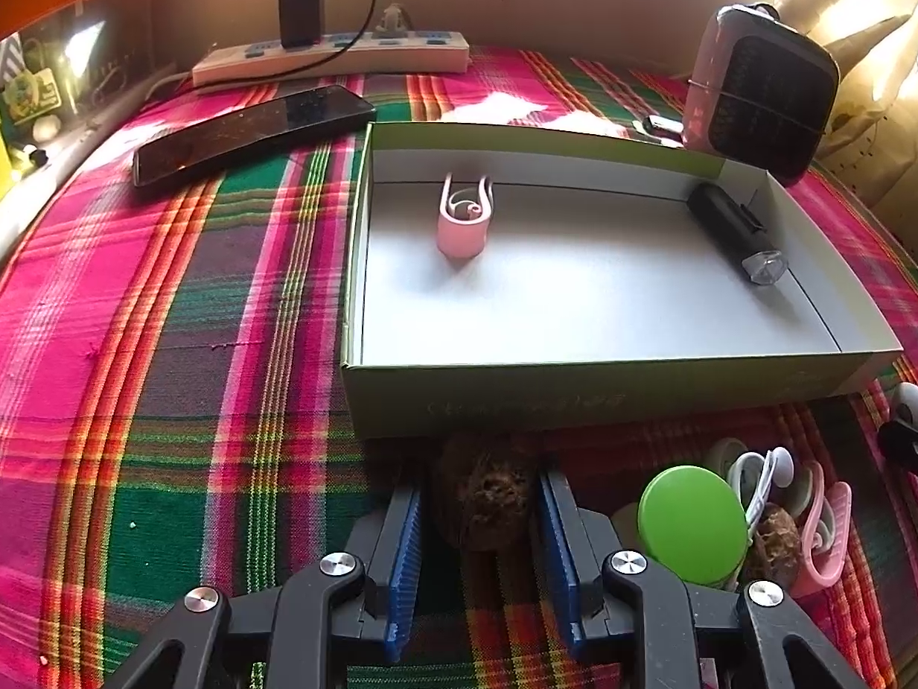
[request] Would nudging the black phone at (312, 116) rightward in the camera's view give it more room from the pink clip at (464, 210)?
[reply] no
[request] Does nudging the black phone toward the left edge of the picture mean closing in on the pink clip sideways?
[reply] no
[request] Which of the brown ball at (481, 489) or the pink clip would a ball rolled straight from the camera at constant speed hit first, if aimed at each in turn?
[reply] the brown ball
